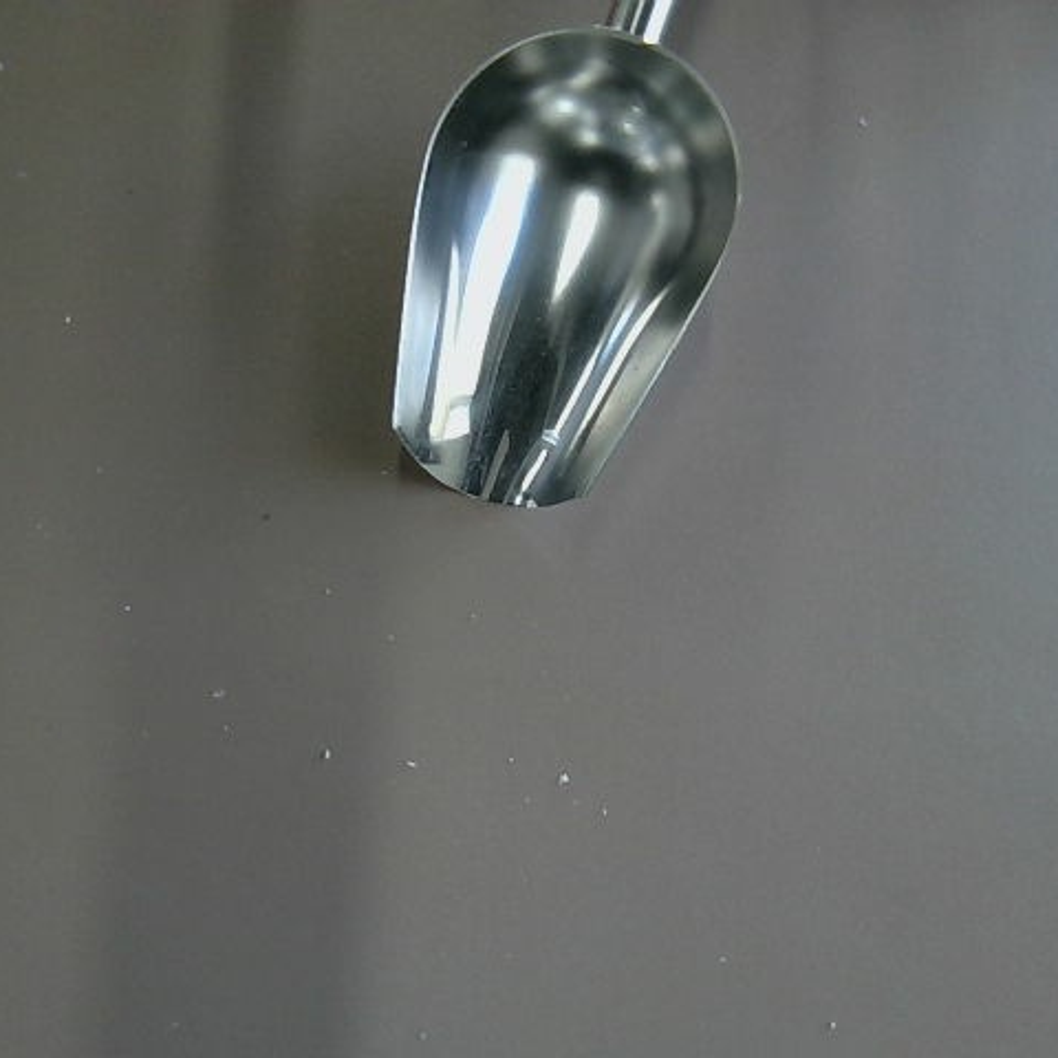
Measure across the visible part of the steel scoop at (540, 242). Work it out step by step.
Actual span ~ 9.2 cm
Edge pixels: (416, 218), (710, 276)
Span in pixels = sqrt((710 - 416)**2 + (276 - 218)**2) = 300 px
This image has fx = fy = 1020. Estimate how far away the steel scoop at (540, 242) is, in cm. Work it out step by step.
Distance = focal length * actual span / span in pixels = 1020 * 9.2 / 300 = 31.3 cm
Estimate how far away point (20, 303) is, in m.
0.35
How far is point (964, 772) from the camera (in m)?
0.34
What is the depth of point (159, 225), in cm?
35.2
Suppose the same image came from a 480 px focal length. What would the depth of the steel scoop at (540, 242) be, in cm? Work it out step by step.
Distance = focal length * actual span / span in pixels = 480 * 9.2 / 300 = 14.7 cm
